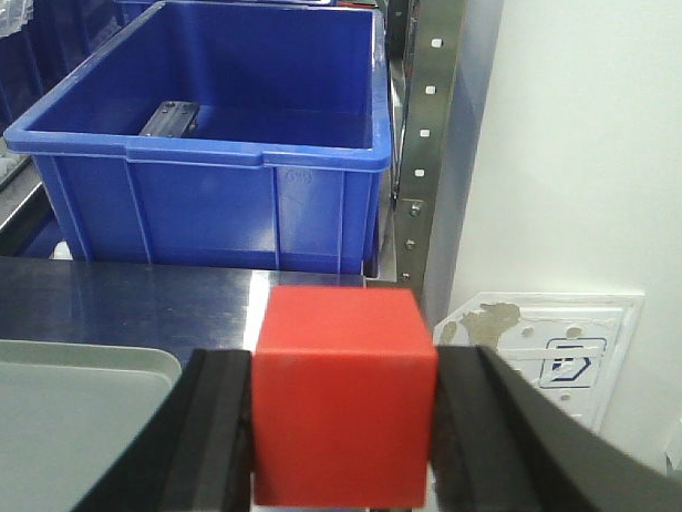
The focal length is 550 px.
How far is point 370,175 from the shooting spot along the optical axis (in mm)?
471

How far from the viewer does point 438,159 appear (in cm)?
63.5

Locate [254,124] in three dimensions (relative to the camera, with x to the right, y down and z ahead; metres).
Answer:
(-0.136, -0.205, 0.849)

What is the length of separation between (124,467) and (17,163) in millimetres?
815

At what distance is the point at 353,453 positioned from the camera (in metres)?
0.107

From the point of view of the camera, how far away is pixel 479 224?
2.448ft

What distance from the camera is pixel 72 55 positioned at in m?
0.980

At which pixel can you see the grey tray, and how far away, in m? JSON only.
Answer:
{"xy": [63, 417], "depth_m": 0.381}

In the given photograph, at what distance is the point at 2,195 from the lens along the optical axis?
0.644 m

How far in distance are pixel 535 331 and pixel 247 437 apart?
83.2 centimetres

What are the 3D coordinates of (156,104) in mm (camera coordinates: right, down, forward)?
(-265, -218, 784)

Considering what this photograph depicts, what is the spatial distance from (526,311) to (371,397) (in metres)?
0.787

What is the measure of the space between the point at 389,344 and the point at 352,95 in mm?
806

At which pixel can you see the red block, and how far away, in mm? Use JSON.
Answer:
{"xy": [342, 393], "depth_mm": 103}

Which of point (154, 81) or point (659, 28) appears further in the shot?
point (154, 81)

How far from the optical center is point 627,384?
0.926 meters

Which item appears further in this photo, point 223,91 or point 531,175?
point 223,91

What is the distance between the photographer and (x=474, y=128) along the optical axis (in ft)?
2.235

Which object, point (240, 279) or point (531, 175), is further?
point (531, 175)
